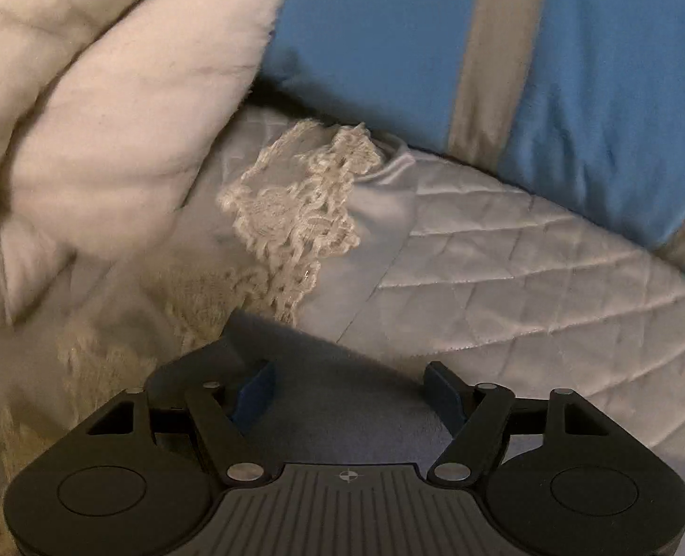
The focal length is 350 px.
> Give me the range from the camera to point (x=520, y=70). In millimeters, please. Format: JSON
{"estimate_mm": 195}
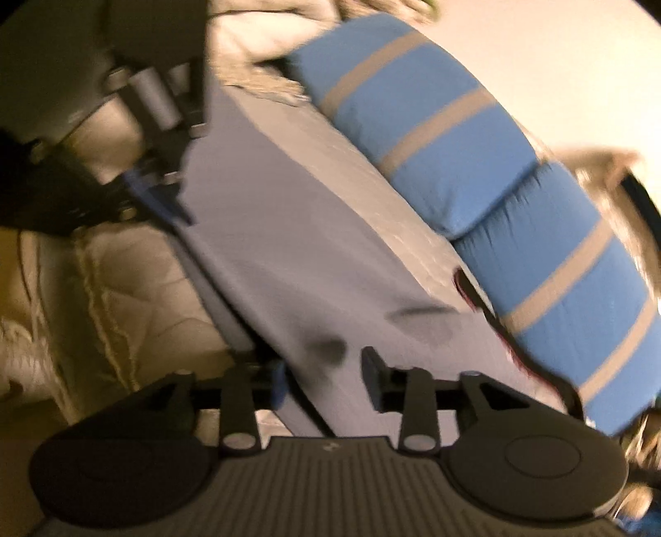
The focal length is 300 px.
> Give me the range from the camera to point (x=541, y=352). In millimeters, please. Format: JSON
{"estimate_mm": 459}
